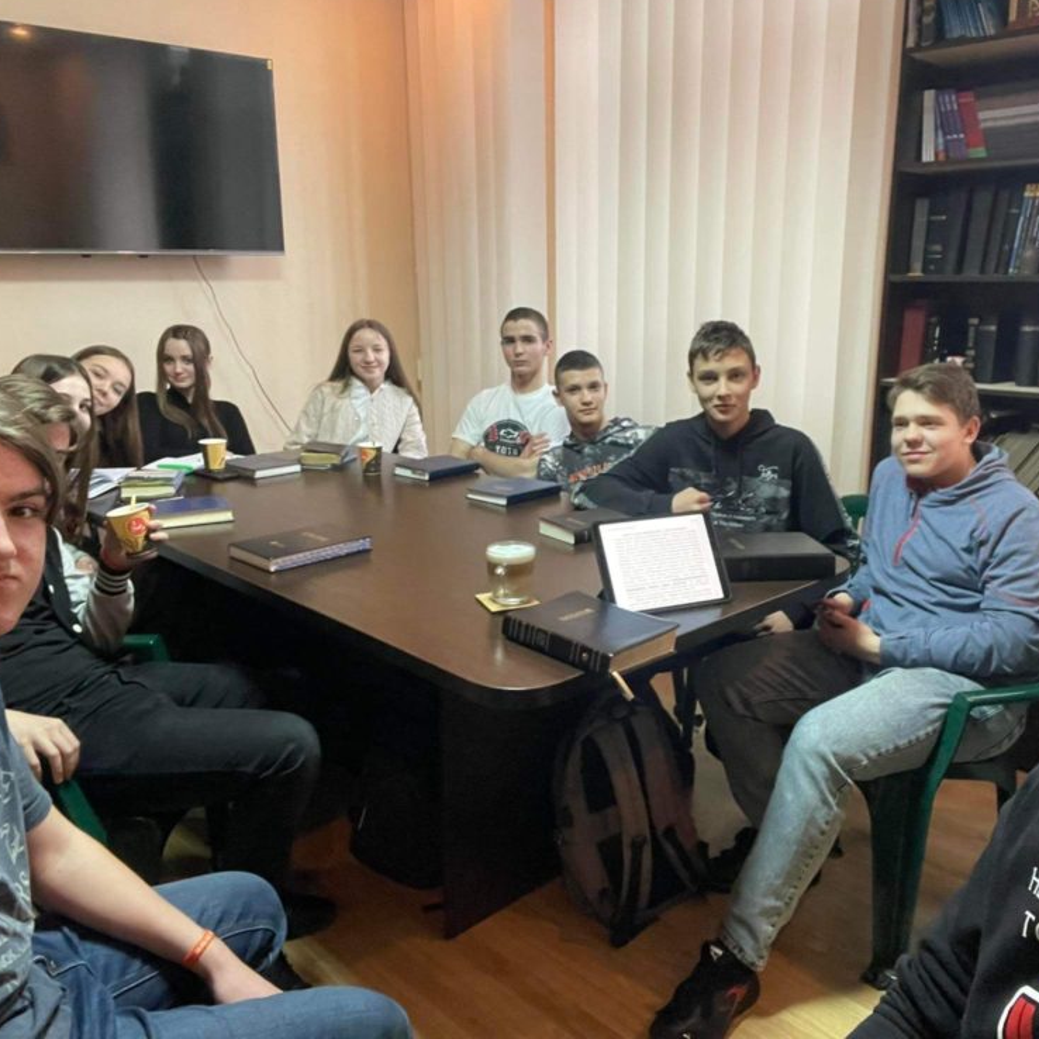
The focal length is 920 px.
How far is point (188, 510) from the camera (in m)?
2.285
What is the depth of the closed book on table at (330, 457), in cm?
301.4
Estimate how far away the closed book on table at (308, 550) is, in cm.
194.6
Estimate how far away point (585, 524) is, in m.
2.072
